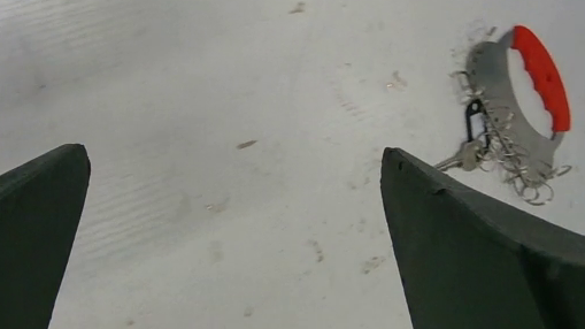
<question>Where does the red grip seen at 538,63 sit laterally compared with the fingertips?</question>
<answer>right 24.9 cm</answer>
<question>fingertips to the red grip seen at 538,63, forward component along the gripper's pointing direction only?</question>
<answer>21.2 cm</answer>
